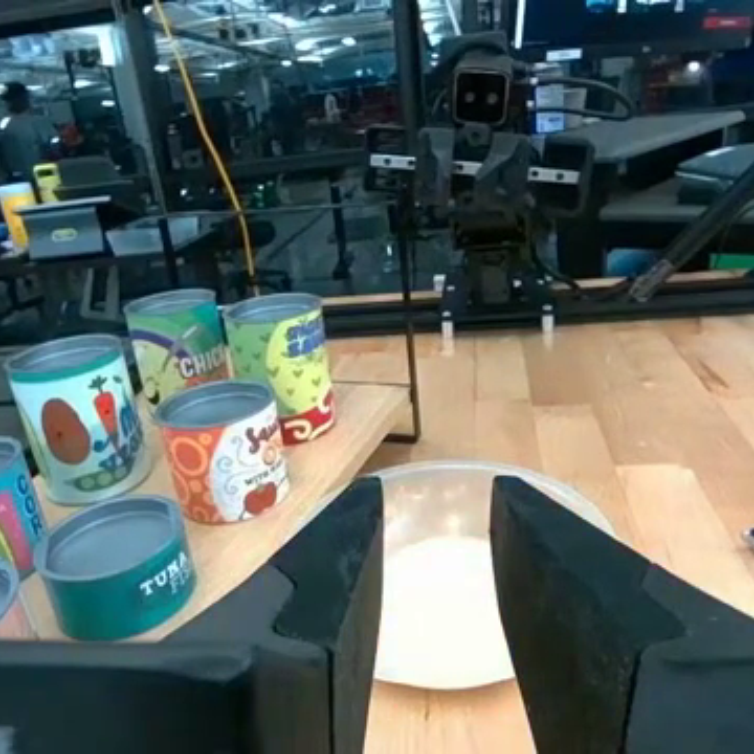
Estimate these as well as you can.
Compute the x-y correction (tool frame, no approach) needed to point the gripper at the teal can @ [109, 558]. Use centimeters. Use signs: + is left and down. -> [12.3, 11.5]
Which direction along each gripper axis, and how far, to get the fingertips on the bowl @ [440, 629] in centimeters? Count left and down and forward as positive. -> [-2.2, 16.0, 16.1]
From the fingertips, how far forward (along the gripper axis) is the teal can @ [109, 558] in centimeters? -> 15.2
